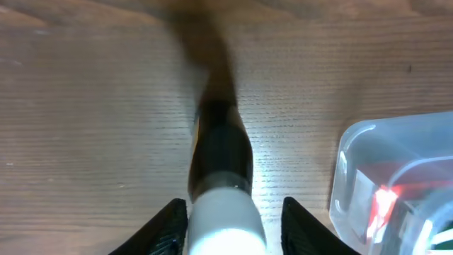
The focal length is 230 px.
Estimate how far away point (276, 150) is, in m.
0.195
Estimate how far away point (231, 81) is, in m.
0.170
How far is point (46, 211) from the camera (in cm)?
20.7
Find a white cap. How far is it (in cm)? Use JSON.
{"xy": [225, 233], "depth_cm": 7.2}
